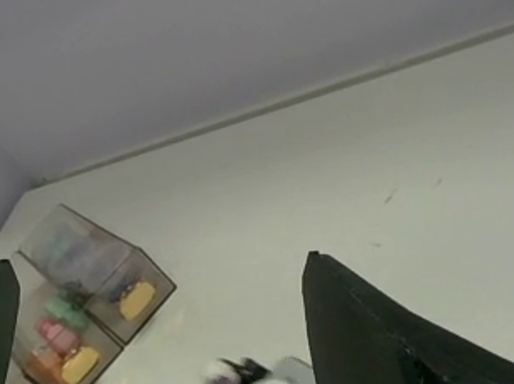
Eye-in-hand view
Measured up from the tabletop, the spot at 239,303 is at 0.0 cm.
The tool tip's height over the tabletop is 30.9 cm.
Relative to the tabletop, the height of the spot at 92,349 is 3.3 cm.
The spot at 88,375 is 1.7 cm above the tabletop.
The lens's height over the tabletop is 39.2 cm.
